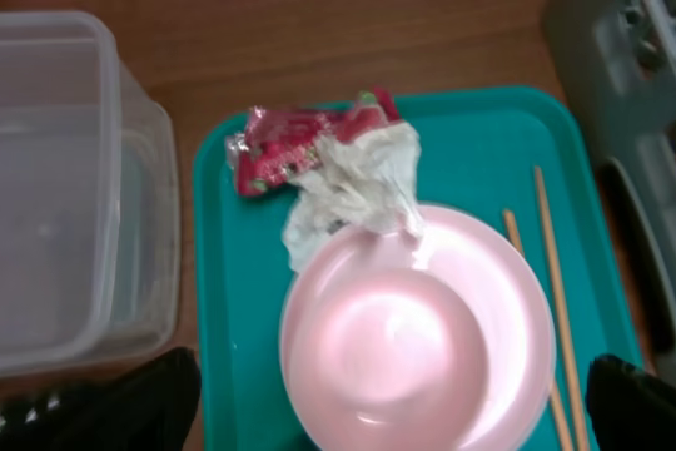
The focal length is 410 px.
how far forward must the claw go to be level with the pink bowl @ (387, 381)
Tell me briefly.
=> 135mm ahead.
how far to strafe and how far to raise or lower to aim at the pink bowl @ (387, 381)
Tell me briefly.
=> Translate 5mm to the left and 149mm down.
